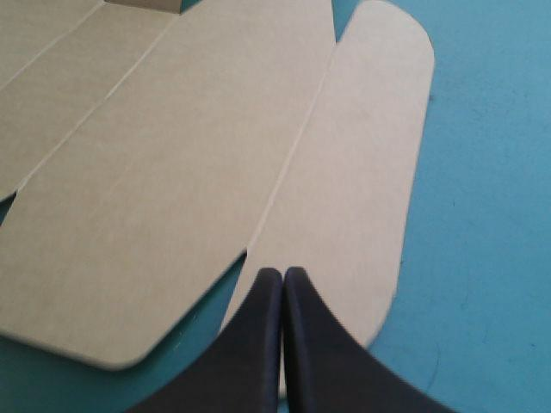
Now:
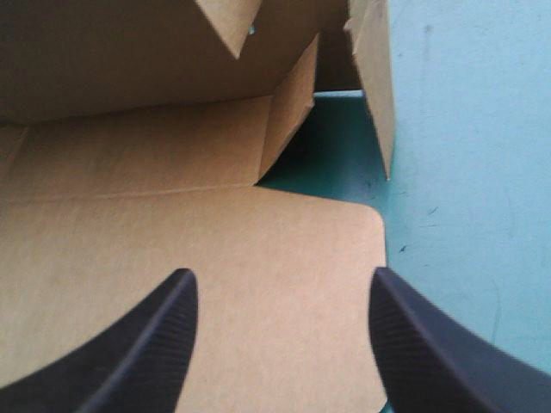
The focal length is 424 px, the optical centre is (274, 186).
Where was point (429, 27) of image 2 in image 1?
[434, 96]
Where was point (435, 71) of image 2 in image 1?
[429, 138]
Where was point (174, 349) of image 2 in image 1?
on the gripper
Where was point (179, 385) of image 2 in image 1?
on the gripper
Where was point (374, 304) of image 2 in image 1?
on the gripper
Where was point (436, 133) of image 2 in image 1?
[418, 194]
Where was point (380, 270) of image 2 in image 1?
on the gripper
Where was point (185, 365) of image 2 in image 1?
on the gripper
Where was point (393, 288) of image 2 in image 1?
on the gripper
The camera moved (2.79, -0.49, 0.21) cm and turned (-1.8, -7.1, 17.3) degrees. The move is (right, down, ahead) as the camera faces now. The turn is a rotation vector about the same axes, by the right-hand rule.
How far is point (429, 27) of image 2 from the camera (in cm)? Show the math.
Same point in image 1: (434, 96)
Lens distortion: small
With the camera's turn undone = (434, 96) rotated by (1.8, 7.1, -17.3) degrees = (459, 22)
Shift in x = 459 − 429 = 30 px
Pixels from centre = 459 − 274 = 185 px
Depth = (focal length × move right − pixels from centre × move ahead) / shift = (424 × 2.79 − 185 × 0.21) / 30 = (1182.96 − 38.85) / 30 = 1144.11 / 30 = 38.1 cm
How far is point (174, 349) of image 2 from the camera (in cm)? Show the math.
Same point in image 1: it moves with the camera, so can't triangulate
Depth ≈ 9.5 cm
